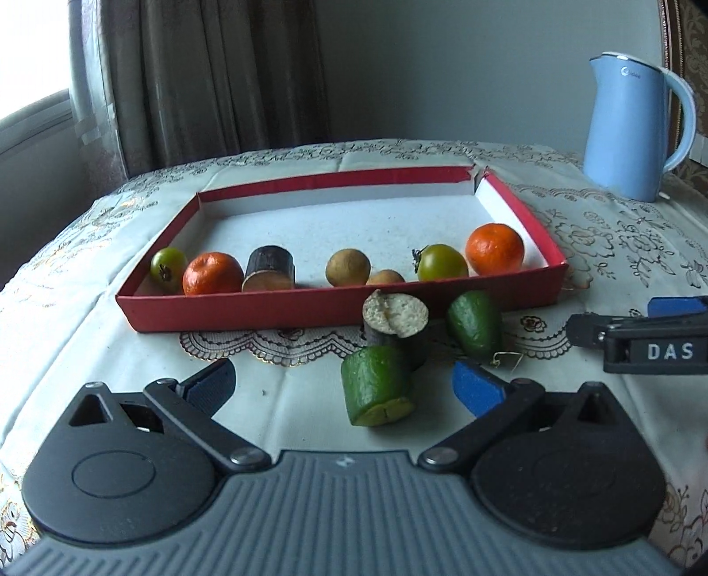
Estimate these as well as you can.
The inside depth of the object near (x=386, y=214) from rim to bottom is 3.2 cm.
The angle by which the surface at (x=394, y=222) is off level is 2 deg.
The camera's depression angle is 39 deg.
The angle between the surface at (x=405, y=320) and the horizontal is 1 deg.
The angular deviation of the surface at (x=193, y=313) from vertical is 4 deg.
